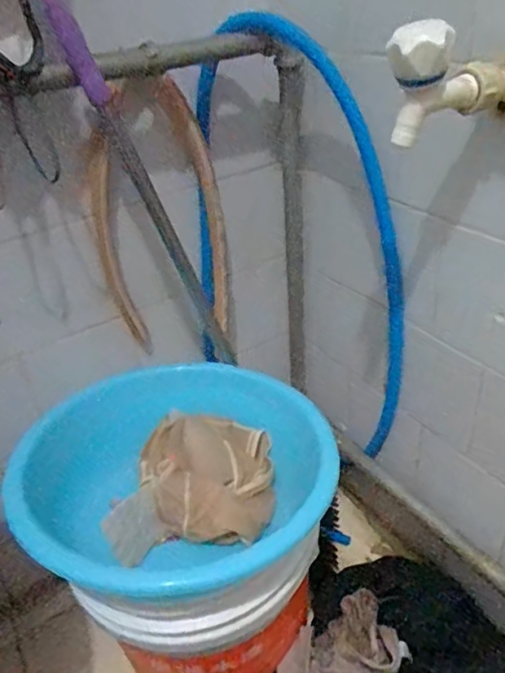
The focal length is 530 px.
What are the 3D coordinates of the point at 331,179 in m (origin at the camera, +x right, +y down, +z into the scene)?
(0.104, -0.207, 0.705)

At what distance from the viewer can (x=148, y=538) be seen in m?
0.585

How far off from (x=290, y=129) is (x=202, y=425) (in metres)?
0.403

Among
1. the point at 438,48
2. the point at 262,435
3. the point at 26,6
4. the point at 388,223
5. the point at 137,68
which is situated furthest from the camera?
the point at 262,435

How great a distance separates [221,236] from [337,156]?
18.5 centimetres

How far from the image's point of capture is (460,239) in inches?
21.82

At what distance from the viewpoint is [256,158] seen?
29.87 inches

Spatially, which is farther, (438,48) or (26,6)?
(26,6)

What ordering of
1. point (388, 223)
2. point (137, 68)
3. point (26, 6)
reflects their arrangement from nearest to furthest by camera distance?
1. point (26, 6)
2. point (137, 68)
3. point (388, 223)

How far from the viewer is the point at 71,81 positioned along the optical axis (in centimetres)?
56.2

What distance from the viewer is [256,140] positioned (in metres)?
0.745

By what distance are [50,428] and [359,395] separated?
46.1 cm

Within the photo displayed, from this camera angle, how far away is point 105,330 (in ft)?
2.503

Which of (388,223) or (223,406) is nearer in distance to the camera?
(388,223)

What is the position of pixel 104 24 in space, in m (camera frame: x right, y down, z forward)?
(-0.145, -0.307, 0.524)

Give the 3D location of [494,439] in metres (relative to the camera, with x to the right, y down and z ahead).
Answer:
(0.285, 0.122, 0.630)

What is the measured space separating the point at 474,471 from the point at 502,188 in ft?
1.204

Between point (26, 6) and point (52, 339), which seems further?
point (52, 339)

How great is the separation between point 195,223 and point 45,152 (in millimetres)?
220

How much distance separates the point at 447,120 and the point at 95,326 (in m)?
0.510

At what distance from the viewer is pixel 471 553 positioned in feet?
2.291

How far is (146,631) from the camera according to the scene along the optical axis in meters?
0.519

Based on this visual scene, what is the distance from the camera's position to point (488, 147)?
1.595 ft
